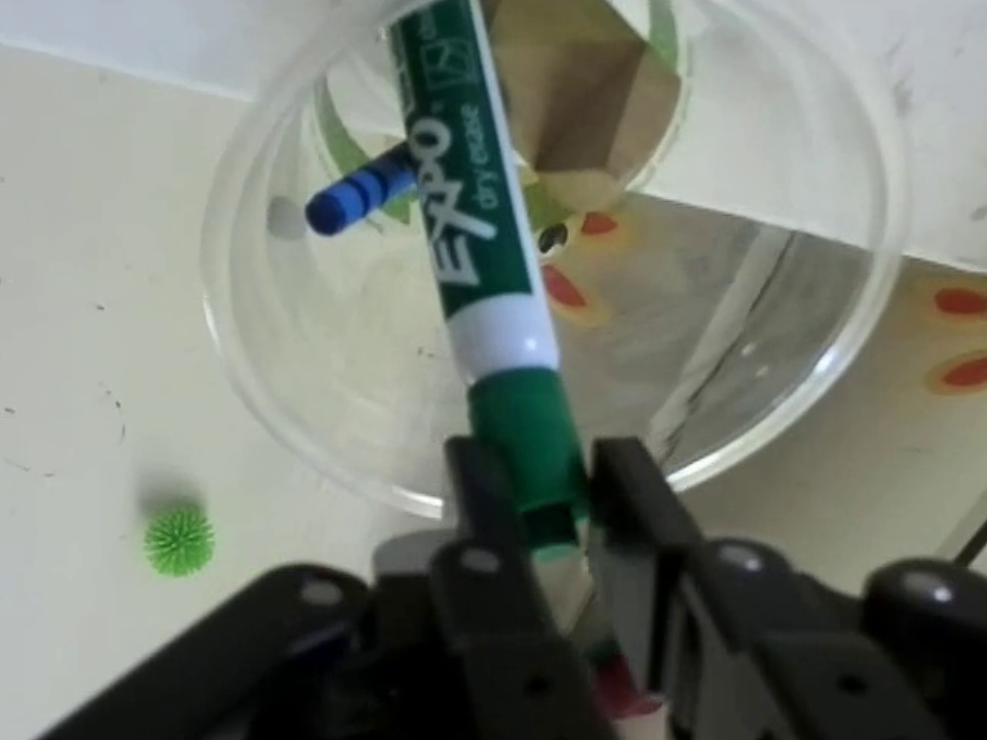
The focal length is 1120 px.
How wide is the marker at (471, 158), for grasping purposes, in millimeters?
About 17 mm across.
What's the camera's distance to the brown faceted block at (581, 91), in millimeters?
208 mm or so.
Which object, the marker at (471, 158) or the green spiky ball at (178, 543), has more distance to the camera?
That's the green spiky ball.
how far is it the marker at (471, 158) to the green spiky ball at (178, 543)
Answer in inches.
approx 18 in
